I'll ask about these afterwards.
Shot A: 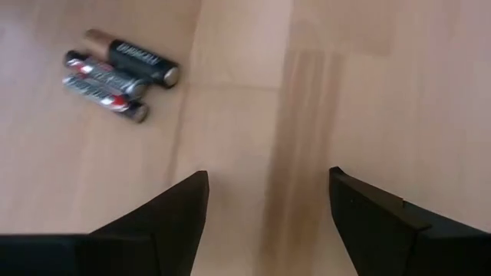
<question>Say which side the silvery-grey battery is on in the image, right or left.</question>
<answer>left</answer>
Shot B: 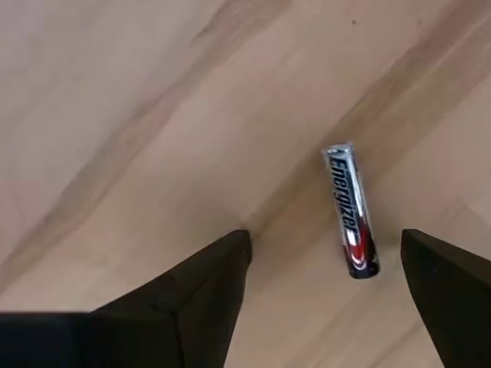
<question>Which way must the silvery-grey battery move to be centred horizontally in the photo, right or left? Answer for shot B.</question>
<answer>left</answer>
